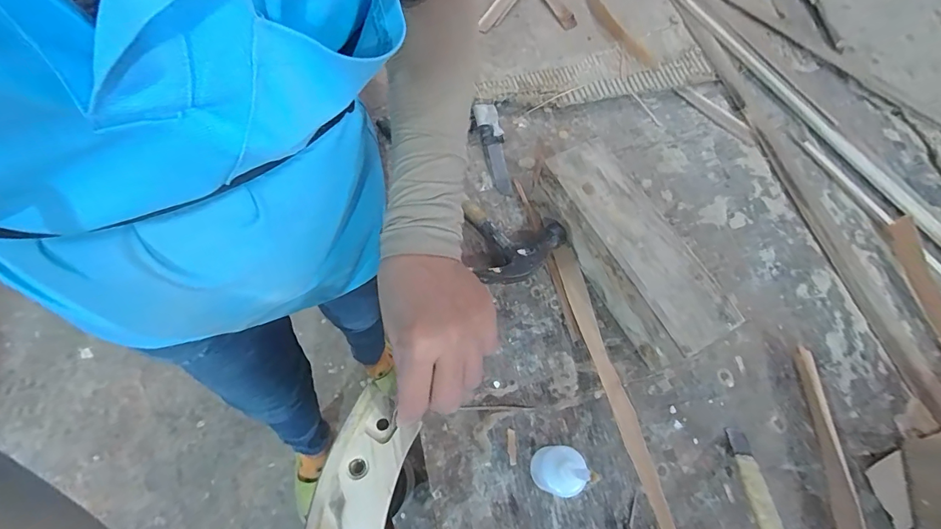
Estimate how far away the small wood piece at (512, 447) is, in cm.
35.0
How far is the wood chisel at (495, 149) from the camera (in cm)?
46.1
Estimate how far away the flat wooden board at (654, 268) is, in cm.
39.2
